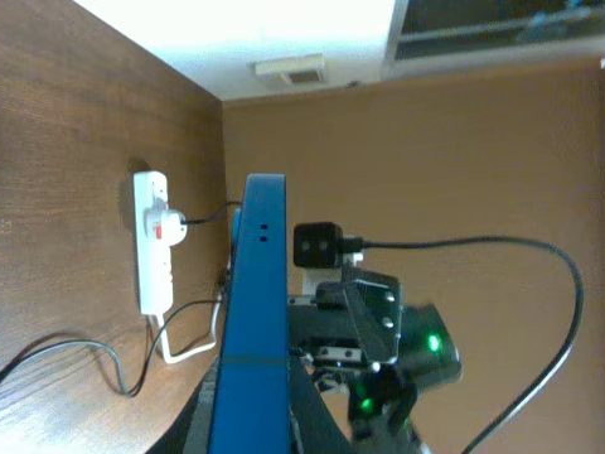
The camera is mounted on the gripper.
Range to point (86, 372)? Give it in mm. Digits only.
448
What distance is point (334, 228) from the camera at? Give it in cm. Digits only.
38.1
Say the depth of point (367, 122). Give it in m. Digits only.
0.899
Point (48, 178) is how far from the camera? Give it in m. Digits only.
0.400
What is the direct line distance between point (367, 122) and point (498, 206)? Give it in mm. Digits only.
315
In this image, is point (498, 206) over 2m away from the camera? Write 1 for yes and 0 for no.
0
